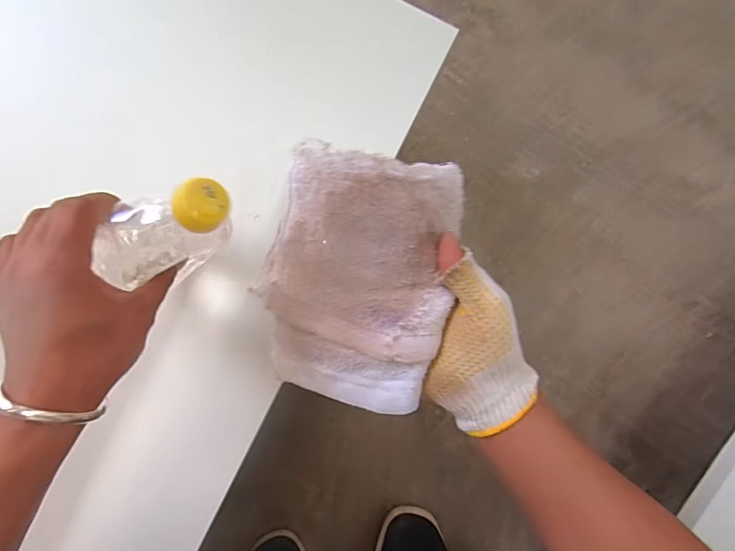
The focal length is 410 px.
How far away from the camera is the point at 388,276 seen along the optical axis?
0.31m

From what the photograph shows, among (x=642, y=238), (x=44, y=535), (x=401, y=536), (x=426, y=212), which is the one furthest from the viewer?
(x=642, y=238)

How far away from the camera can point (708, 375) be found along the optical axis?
59.9 cm

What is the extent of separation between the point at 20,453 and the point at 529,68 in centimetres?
69.2

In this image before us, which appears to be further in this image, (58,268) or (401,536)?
(401,536)

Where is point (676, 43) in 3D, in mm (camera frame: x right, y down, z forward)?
(458, -345, 605)

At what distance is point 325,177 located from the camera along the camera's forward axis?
0.32m

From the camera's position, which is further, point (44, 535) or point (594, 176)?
point (594, 176)

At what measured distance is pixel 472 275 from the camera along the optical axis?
28.5 centimetres

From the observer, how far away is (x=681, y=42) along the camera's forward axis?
60.4 cm

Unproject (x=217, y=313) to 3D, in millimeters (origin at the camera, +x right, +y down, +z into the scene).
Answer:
(-152, 39, 412)

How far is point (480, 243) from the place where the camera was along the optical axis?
600 millimetres

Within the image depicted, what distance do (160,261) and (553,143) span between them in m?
0.55

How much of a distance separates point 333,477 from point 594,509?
0.37m

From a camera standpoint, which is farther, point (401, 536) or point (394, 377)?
point (401, 536)

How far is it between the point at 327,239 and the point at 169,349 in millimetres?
211

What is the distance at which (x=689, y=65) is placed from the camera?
1.983ft

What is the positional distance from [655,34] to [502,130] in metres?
0.27

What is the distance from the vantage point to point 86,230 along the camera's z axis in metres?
0.25

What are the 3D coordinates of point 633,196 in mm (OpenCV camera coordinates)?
(388, -115, 594)

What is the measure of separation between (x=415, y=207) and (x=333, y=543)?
0.53 meters

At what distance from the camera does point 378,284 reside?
1.029 feet

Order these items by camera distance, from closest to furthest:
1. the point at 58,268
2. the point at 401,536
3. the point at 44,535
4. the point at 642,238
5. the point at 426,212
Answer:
the point at 58,268 < the point at 426,212 < the point at 44,535 < the point at 401,536 < the point at 642,238
